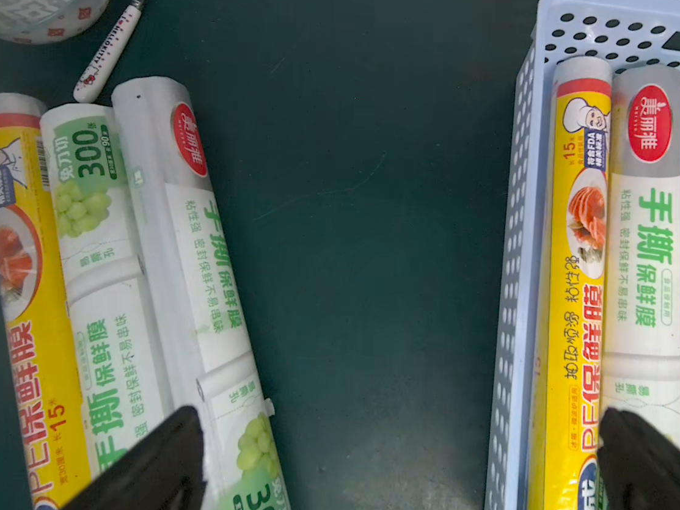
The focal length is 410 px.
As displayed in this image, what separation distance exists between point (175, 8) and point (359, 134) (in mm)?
181

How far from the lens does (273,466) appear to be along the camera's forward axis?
264mm

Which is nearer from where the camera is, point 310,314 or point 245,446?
point 245,446

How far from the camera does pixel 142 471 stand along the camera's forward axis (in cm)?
8.6

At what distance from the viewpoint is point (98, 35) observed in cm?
34.7

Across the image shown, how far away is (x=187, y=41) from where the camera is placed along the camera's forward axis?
336mm

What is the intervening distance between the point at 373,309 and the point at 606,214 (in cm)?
17.1

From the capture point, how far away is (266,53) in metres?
0.326

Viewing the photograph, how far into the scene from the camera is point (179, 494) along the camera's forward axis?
0.099 m

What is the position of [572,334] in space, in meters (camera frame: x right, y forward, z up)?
(0.141, 0.234, -0.045)

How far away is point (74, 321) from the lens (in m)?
0.279

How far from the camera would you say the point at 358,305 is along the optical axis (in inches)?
11.68

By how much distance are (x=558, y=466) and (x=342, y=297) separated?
0.164 metres

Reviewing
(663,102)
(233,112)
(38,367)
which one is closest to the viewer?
(663,102)

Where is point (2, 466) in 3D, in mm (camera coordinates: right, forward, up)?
(-212, 322, -124)

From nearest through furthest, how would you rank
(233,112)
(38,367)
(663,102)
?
(663,102)
(38,367)
(233,112)

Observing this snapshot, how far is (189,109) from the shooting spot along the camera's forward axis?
0.987ft

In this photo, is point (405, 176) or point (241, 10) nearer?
point (405, 176)

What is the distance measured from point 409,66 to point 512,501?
0.275m

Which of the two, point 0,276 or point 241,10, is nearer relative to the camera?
point 0,276

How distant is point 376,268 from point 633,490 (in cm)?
22.2

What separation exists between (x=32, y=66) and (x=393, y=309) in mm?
332

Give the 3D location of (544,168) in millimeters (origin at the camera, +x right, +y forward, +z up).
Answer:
(147, 270, 58)
